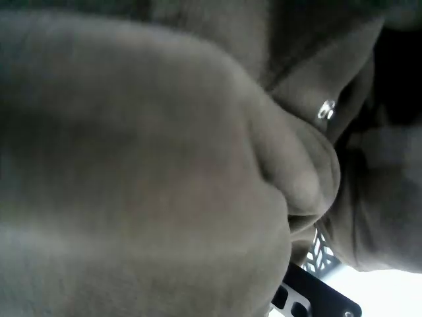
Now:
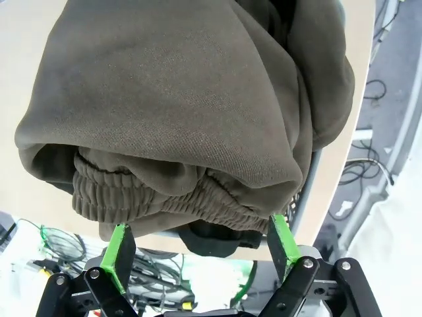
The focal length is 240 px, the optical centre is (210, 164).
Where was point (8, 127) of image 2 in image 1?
out of view
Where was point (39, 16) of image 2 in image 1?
out of view
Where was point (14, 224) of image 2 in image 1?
out of view
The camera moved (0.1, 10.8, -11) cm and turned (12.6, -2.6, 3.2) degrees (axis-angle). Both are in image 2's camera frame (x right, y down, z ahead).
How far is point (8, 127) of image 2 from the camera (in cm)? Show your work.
Match in image 1: out of view, so can't triangulate
Depth by eye ≈ 40.3 cm
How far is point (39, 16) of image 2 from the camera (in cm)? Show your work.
Match in image 1: out of view, so can't triangulate
Depth by eye ≈ 27.6 cm
